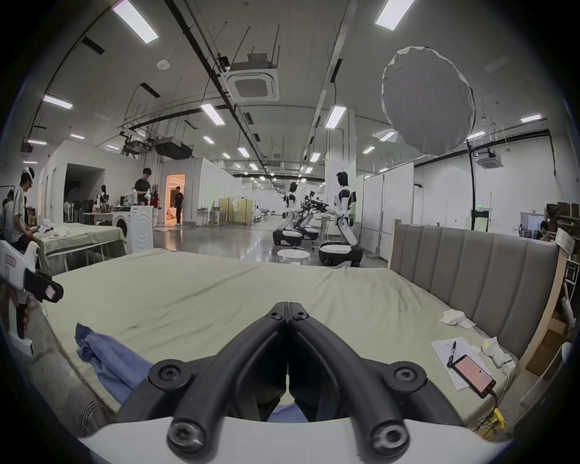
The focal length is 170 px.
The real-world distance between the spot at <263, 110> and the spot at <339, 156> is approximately 3.73 metres.
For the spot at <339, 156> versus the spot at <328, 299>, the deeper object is the spot at <339, 156>.
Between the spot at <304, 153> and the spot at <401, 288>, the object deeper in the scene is the spot at <304, 153>.
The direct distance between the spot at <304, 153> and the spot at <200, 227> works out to 5.86 metres.
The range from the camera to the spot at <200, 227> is 6.65 metres.
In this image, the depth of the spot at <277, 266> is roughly 1.12 metres.
